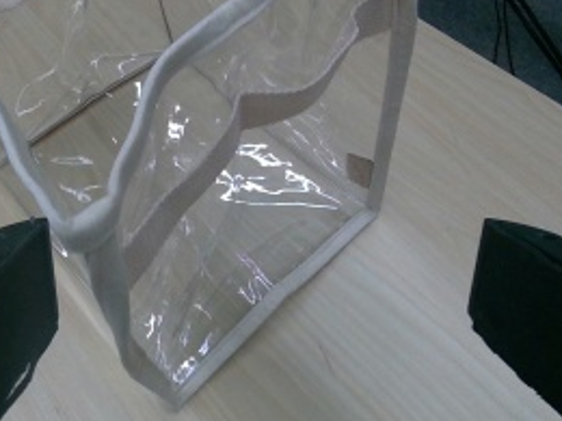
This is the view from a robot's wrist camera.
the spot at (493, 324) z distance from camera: 9.4 cm
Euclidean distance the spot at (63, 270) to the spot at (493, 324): 29.8 cm
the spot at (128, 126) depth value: 38.6 cm
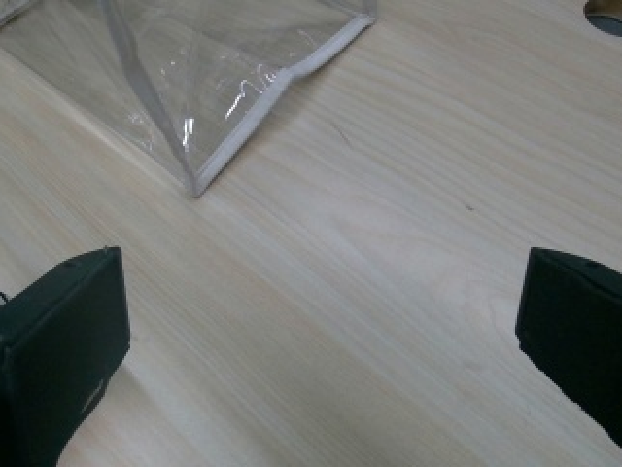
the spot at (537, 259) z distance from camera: 8.8 cm
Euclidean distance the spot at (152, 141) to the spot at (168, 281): 10.1 cm
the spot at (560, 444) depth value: 19.4 cm
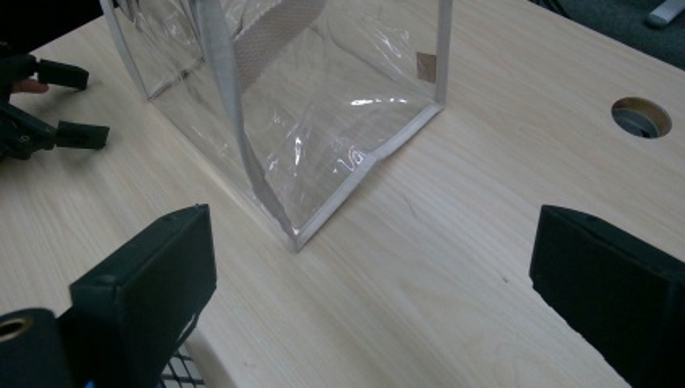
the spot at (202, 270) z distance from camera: 8.2 cm
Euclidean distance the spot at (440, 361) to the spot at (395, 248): 8.5 cm
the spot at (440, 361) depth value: 23.7 cm
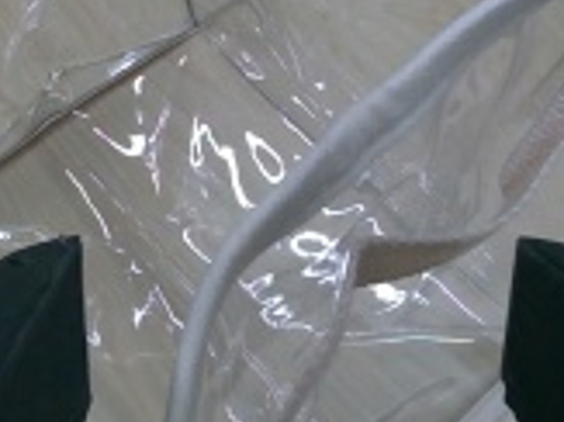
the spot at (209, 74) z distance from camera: 38.8 cm
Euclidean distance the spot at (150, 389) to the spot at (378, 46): 21.2 cm
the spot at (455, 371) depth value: 31.3 cm
